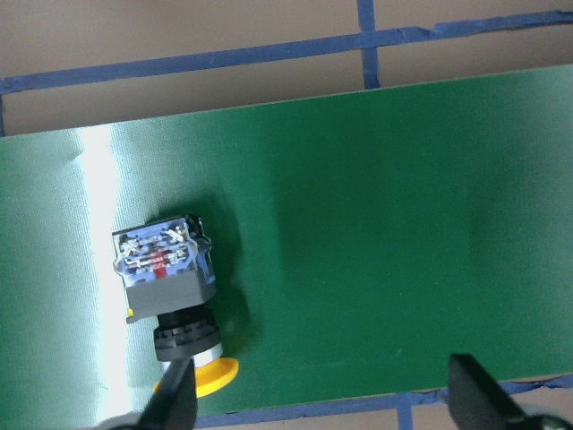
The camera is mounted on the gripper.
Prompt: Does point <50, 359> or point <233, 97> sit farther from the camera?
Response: point <233, 97>

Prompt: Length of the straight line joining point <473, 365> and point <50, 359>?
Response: 7.9in

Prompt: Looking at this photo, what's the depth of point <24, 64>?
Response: 10.5in

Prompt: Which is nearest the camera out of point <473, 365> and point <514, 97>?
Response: point <473, 365>

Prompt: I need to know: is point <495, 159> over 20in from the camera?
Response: no

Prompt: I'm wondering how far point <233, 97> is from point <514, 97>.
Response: 6.3in

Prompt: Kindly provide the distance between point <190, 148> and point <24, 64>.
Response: 5.9in

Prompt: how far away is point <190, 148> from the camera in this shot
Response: 8.0in

